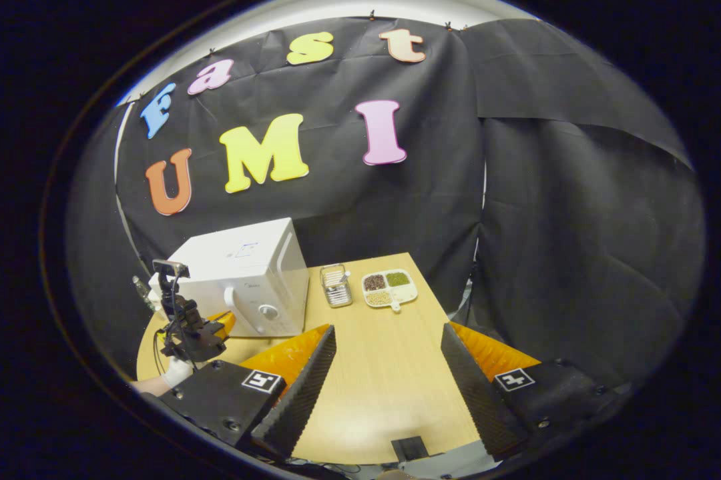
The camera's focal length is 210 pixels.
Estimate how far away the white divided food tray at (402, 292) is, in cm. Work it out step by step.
Actual size ≈ 16.8 cm
Opposite edges: (363, 295), (415, 287)
Size in pixels = √((415 - 363)² + (295 - 287)²) = 53 px
Distance = focal length × actual size / size in pixels = 210 × 16.8 / 53 = 66.6 cm
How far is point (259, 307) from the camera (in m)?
0.407
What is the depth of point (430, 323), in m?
0.528
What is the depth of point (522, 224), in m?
0.720
